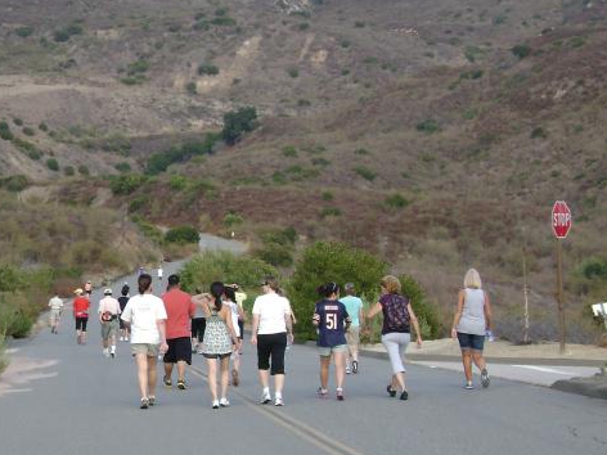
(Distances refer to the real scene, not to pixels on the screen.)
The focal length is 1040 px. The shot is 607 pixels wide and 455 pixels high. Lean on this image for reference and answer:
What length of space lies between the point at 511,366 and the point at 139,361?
9409 mm

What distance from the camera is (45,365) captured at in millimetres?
21397

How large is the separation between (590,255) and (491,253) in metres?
7.49

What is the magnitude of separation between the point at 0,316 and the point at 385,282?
14.6 metres

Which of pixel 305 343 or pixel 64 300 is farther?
pixel 64 300

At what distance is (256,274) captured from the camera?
4307 centimetres

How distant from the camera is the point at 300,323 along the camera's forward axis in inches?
1180

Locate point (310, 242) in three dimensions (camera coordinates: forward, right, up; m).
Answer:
(73.90, 0.49, -1.04)

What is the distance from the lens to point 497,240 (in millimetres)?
67573

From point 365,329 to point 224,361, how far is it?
45.4ft

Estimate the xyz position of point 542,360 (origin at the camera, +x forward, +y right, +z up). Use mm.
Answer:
(21185, 4760, -2662)

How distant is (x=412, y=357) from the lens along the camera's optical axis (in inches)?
909

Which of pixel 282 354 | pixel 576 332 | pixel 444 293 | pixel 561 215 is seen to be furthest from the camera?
pixel 444 293

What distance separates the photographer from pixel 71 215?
69.7 meters

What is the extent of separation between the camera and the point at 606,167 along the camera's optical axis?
262 feet

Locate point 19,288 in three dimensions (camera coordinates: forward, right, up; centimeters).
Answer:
(4044, -1112, -240)

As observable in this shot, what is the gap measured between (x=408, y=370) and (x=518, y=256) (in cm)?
4391

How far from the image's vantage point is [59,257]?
58.7 metres

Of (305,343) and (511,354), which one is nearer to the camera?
(511,354)

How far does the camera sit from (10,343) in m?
29.0

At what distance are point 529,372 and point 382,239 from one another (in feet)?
168

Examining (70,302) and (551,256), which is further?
(551,256)

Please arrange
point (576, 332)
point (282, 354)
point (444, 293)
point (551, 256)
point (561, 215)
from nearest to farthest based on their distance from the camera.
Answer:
point (282, 354)
point (561, 215)
point (576, 332)
point (444, 293)
point (551, 256)
